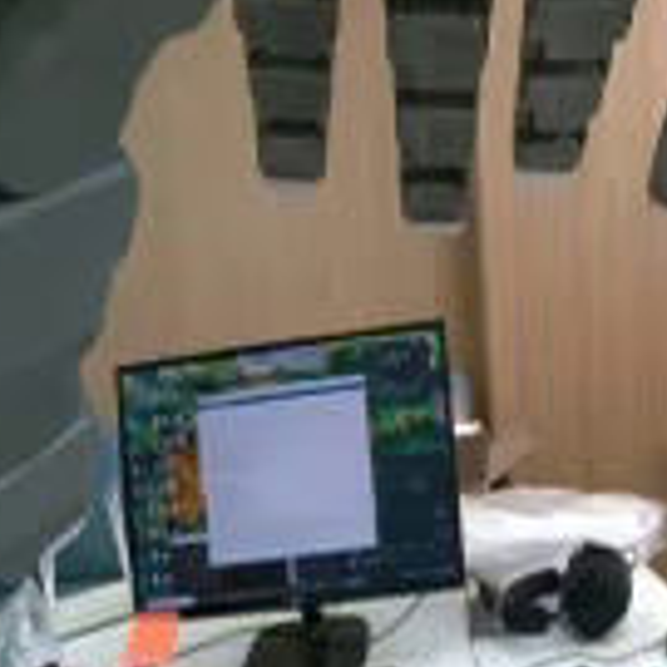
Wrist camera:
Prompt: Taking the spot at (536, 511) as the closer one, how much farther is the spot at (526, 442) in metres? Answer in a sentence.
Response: The extra depth of the spot at (526, 442) over the spot at (536, 511) is 1.101m.

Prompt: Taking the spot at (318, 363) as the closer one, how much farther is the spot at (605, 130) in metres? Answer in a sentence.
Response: The extra depth of the spot at (605, 130) over the spot at (318, 363) is 1.464m.

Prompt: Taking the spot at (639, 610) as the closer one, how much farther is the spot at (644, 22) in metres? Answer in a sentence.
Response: The extra depth of the spot at (644, 22) over the spot at (639, 610) is 1.527m.

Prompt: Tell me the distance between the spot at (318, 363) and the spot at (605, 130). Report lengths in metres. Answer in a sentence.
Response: The segment joining the spot at (318, 363) and the spot at (605, 130) has a length of 1.916m.

